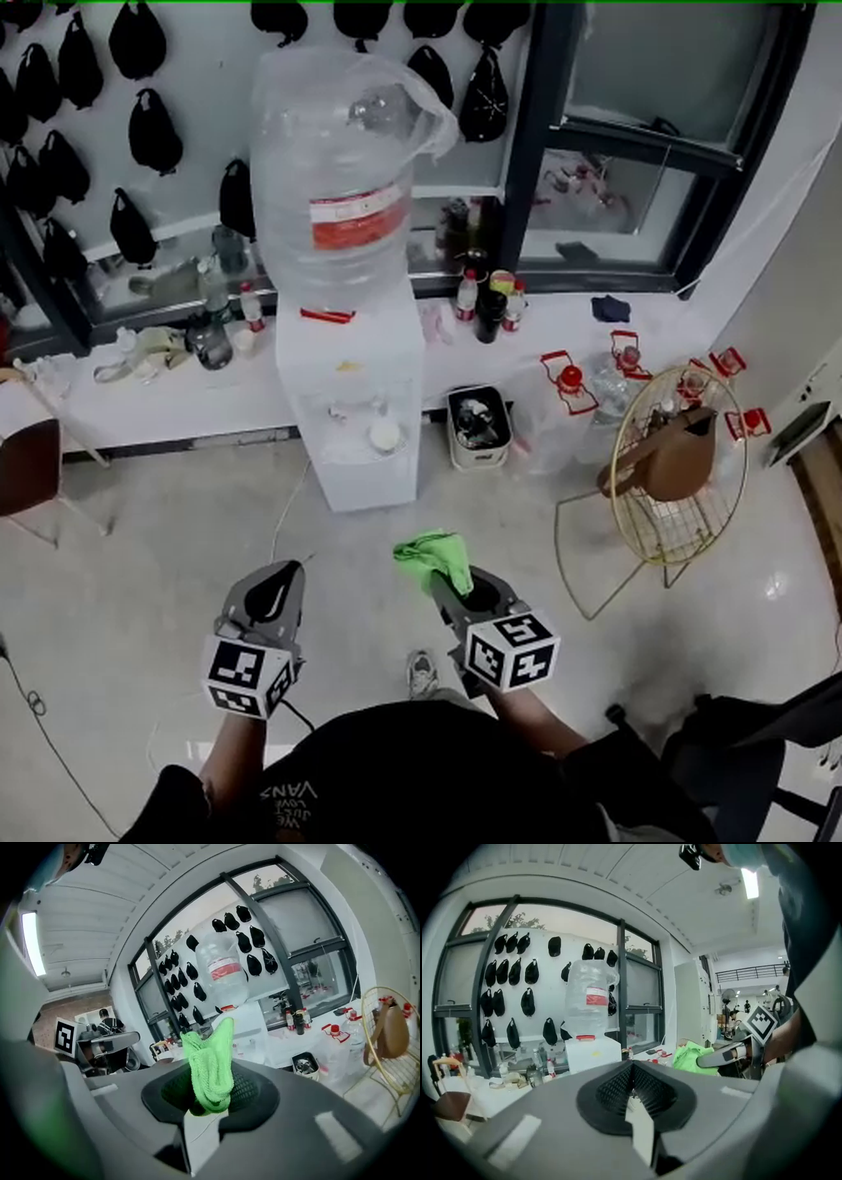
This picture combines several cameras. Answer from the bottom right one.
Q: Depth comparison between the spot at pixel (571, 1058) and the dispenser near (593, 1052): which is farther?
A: the dispenser near (593, 1052)
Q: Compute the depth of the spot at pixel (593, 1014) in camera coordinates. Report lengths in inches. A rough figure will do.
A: 20 in
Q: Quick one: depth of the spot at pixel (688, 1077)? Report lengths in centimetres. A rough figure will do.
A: 6 cm
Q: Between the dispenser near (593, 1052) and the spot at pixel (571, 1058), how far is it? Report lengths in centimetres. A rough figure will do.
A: 11 cm
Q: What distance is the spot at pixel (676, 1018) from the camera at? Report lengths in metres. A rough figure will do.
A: 1.62 m
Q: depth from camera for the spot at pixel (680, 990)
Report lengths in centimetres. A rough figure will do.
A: 157 cm
